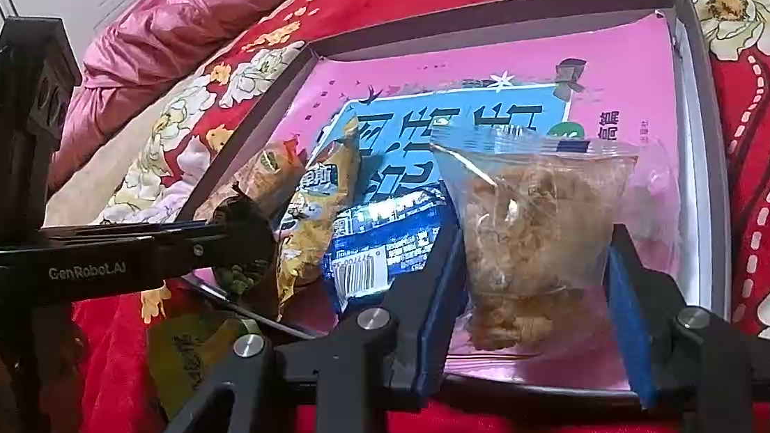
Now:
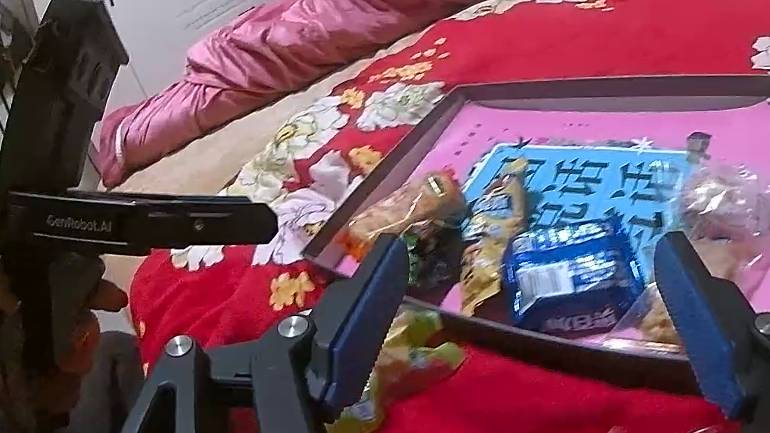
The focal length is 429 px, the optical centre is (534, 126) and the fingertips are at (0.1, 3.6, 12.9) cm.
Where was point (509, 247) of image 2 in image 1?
[329, 230]
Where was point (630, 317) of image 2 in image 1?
[461, 318]
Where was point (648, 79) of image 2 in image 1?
[513, 1]
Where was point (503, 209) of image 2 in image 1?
[326, 183]
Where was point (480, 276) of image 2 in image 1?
[284, 271]
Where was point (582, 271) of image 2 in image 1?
[401, 257]
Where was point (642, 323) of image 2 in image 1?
[474, 325]
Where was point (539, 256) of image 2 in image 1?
[355, 241]
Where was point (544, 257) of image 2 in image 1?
[361, 242]
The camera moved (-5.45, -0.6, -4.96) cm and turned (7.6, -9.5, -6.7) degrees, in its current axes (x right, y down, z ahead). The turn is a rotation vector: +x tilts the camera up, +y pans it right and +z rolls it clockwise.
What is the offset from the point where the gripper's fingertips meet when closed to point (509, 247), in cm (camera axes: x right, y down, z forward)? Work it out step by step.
Same point in image 1: (329, 230)
Lens distortion: too large to triangulate
Estimated depth ≈ 23.6 cm
Right of the camera = (x − centre x) × depth / focal length = (509 − 534) × 23.6 / 429 = -1.4 cm
Down from the camera = (y − centre y) × depth / focal length = (247 − 126) × 23.6 / 429 = 6.7 cm
From the fingertips = (right, down, depth) − fingertips = (-1.4, 6.7, 23.6) − (0.1, 3.6, 12.9) = (-1.5, 3.1, 10.7) cm
Between the fingers? no
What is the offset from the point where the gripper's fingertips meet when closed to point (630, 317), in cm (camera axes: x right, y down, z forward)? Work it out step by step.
Same point in image 1: (461, 318)
Lens distortion: too large to triangulate
Estimated depth ≈ 18.5 cm
Right of the camera ≈ 4.5 cm
Down from the camera ≈ 9.0 cm
From the fingertips = (right, down, depth) − fingertips = (4.5, 9.0, 18.5) − (0.1, 3.6, 12.9) = (4.4, 5.4, 5.6) cm
Between the fingers? no
